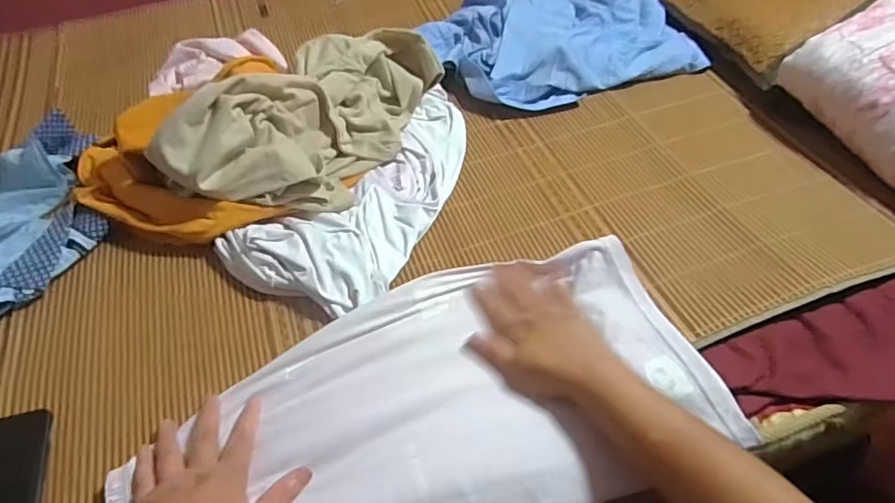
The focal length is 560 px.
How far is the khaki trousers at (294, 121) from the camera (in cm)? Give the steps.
Edges: (168, 183), (443, 70)
True size ≈ 37.9 cm
Size in pixels = √((443 - 168)² + (183 - 70)²) = 297 px
Depth = focal length · true size / size in pixels = 560 · 37.9 / 297 = 71.5 cm
